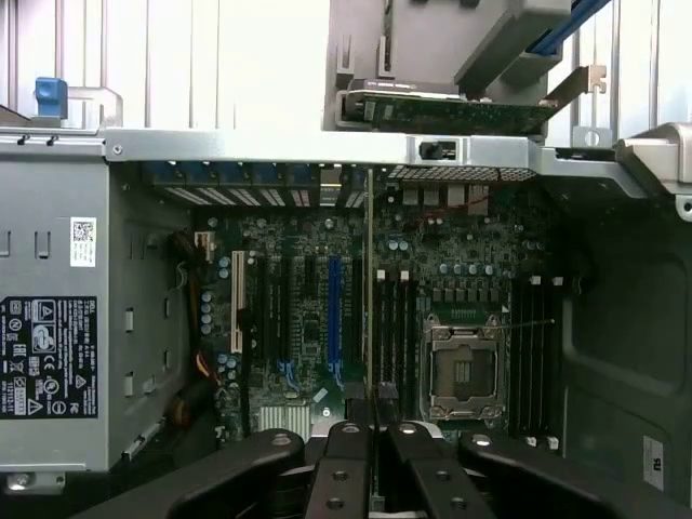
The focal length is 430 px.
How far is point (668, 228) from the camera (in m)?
0.267
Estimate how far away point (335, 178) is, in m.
0.264
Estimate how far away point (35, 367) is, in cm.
21.9
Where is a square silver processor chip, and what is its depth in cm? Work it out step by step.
Pixel: (467, 359)
Opposite edges: (464, 328), (467, 418)
Span in the image = sqrt((467 - 464)^2 + (418 - 328)^2) = 90 px
Real span ≈ 8.1 cm
Depth = focal length * real span / span in the image = 430 * 8.1 / 90 = 38.7 cm
